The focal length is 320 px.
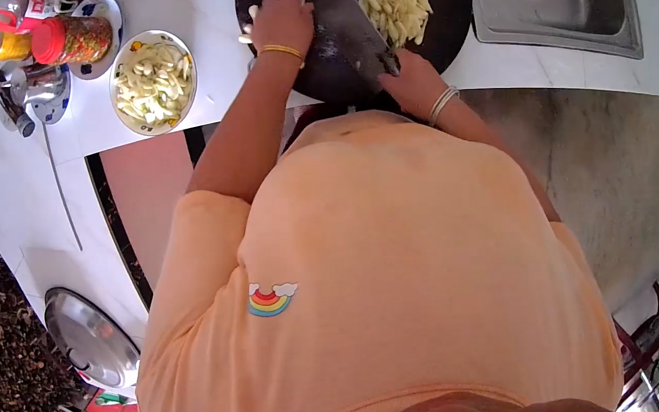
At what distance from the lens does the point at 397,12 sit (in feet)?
1.307

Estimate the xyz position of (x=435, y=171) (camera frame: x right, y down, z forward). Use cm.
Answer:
(8.3, -2.7, 23.6)

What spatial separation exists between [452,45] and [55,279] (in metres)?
1.319

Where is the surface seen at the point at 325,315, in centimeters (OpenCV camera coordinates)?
(-0.2, 6.3, 17.6)

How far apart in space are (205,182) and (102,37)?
1.445ft

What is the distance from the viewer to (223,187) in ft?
1.065

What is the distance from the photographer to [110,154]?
64.9cm

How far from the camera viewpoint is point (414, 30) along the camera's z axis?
41.1cm

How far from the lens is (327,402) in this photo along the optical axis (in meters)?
0.150

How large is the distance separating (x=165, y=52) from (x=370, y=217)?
0.502 m

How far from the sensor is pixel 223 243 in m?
0.265

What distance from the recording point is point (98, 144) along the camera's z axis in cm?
60.1

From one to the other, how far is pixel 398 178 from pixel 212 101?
44.4 centimetres

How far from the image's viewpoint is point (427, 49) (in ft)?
1.438

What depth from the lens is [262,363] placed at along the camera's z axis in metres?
0.164

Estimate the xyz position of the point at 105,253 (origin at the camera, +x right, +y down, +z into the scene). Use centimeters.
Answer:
(-60.6, 13.7, 69.7)
